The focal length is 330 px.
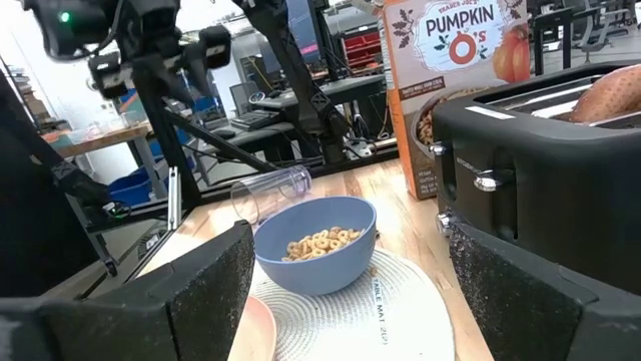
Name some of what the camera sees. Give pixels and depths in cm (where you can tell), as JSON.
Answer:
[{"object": "plate", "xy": [257, 333], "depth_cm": 32.5}, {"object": "clear purplish tumbler", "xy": [270, 191]}]

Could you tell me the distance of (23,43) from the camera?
3.209 metres

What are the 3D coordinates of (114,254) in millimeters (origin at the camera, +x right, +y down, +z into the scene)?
(-1800, 626, 2785)

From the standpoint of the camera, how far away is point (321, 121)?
706 millimetres

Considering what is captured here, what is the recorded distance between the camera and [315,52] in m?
1.193

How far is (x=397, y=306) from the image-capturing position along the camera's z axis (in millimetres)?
324

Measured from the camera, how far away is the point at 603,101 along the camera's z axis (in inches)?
9.68

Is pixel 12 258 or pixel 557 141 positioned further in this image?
pixel 12 258

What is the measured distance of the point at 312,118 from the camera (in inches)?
28.08

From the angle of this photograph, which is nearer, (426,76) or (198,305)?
(198,305)

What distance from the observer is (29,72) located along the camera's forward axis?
3.258 metres

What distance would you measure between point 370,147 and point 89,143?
2.379 m

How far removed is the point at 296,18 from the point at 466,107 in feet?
3.363

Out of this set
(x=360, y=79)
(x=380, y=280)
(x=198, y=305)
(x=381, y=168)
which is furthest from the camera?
(x=360, y=79)

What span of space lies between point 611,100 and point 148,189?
2.646 m

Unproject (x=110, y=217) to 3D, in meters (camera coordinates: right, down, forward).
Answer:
(-0.543, 0.090, 0.825)

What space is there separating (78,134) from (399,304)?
2.967 metres

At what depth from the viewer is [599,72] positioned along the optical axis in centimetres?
36.8
